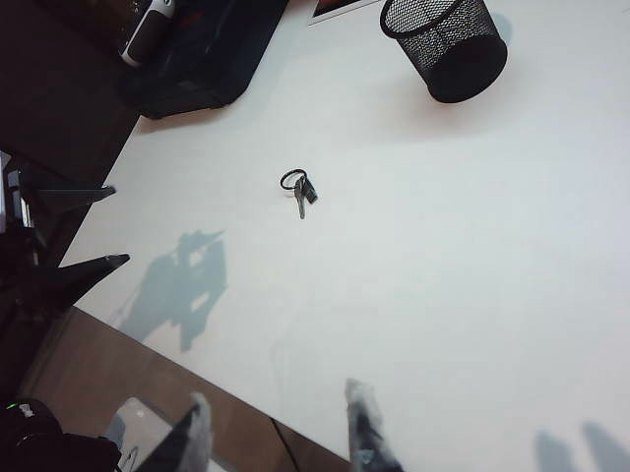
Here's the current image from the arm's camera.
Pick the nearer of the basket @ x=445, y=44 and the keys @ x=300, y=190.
Looks like the basket.
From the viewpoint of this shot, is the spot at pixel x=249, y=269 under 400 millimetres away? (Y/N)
N
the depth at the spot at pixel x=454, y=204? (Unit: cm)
Maybe 40.4 centimetres.
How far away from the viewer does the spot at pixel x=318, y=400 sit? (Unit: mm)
About 402 millimetres.
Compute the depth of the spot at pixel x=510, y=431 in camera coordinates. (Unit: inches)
About 11.7 inches from the camera.
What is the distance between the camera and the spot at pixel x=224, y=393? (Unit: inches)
Roughly 19.4 inches.
